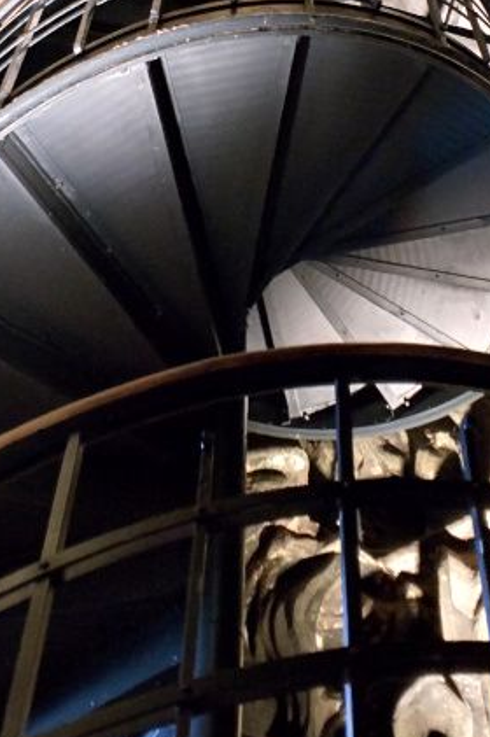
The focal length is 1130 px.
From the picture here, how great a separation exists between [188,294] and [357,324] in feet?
5.94

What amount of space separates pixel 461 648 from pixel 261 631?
17.9ft

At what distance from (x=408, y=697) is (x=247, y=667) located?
5139 mm

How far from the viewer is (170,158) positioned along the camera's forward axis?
5387 mm

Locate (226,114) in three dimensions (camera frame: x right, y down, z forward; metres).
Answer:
(-0.09, -1.23, 5.37)

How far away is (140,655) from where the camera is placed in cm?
471

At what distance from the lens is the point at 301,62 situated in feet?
17.3

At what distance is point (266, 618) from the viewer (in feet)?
27.8

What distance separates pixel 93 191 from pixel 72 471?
2000 millimetres

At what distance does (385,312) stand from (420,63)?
2.02 meters

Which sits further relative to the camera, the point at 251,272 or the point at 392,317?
the point at 392,317

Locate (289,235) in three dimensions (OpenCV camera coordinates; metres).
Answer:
(0.24, -0.71, 5.96)

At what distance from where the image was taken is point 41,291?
5.58m

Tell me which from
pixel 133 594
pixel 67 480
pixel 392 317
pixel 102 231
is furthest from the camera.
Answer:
pixel 392 317

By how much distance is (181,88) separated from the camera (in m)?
5.20

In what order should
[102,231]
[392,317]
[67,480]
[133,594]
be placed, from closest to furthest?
[67,480] → [133,594] → [102,231] → [392,317]

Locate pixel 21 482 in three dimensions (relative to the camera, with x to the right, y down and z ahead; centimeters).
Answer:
(-101, 51, 516)

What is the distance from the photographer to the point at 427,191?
20.4 feet

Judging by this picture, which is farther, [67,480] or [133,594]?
[133,594]

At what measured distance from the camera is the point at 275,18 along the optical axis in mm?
4974

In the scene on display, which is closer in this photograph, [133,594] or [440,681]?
[133,594]

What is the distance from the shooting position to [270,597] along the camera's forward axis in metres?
8.52

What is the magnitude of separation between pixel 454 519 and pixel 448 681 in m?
1.20
